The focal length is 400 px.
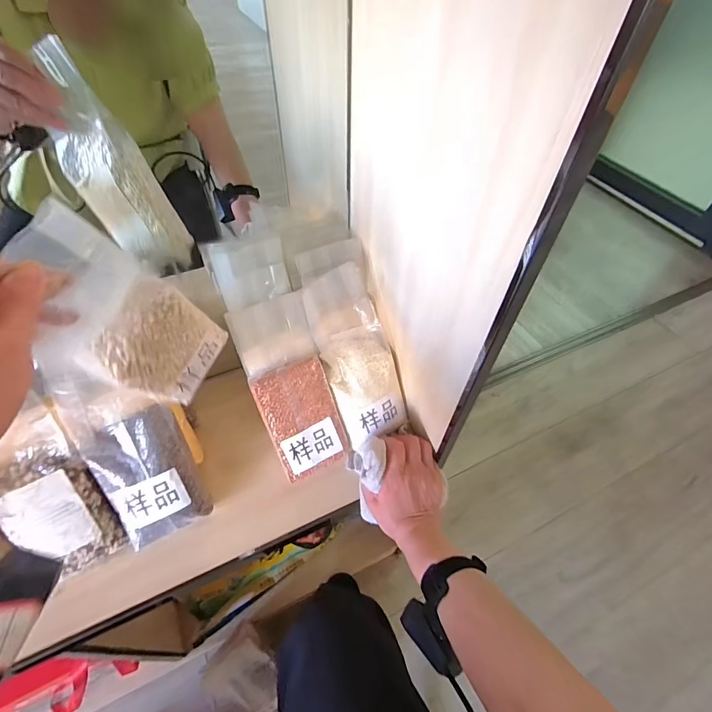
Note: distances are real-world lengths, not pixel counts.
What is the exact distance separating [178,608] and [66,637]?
0.431 meters

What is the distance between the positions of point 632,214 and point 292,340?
2.225 m

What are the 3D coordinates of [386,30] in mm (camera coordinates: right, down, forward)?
(25, -266, 324)

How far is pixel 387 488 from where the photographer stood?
1.588 feet

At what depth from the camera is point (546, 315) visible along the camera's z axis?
5.730 ft

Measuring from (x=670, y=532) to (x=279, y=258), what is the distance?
6.214 feet

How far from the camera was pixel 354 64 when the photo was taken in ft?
1.271

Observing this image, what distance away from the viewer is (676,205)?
214.4 cm

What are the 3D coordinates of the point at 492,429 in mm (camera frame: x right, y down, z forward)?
(445, 240, 1291)

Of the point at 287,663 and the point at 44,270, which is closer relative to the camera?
the point at 44,270

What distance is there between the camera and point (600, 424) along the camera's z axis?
46.69 inches

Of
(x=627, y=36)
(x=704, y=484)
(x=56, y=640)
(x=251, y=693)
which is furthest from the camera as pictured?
(x=704, y=484)

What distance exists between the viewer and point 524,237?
260 mm

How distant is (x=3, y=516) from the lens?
39.7 centimetres

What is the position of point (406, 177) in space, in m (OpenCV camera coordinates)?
(0.047, -0.167, 0.371)

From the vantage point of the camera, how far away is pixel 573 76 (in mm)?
196

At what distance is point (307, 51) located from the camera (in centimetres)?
47.8

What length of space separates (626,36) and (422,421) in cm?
42.2

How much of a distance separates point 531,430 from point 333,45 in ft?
3.782

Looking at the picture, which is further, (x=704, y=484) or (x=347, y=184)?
(x=704, y=484)

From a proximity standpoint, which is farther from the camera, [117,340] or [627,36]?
[117,340]

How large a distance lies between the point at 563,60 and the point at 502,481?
47.38 inches

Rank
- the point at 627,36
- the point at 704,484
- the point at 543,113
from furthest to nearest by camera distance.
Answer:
the point at 704,484, the point at 543,113, the point at 627,36
